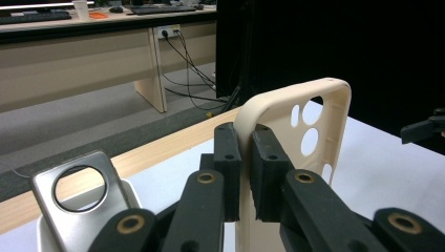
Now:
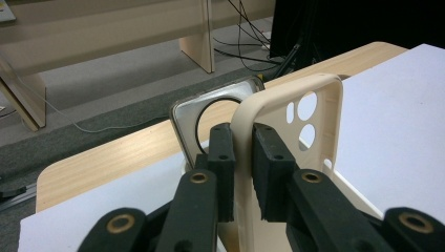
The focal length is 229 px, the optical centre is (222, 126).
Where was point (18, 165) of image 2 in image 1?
out of view
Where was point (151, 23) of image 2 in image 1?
[101, 69]
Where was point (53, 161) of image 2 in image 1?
out of view
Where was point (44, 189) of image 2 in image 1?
out of view
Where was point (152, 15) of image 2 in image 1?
[102, 62]
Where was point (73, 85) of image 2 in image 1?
[18, 129]
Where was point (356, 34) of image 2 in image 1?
[282, 78]
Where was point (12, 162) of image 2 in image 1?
out of view
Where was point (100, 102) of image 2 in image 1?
[46, 145]
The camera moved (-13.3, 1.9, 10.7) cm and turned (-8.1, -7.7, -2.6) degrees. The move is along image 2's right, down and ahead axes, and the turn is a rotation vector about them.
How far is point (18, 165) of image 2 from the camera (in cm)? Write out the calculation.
Match in image 1: out of view, so can't triangulate
Estimated depth ≈ 120.1 cm
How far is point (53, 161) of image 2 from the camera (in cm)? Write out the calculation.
Match in image 1: out of view, so can't triangulate
Estimated depth ≈ 121.6 cm
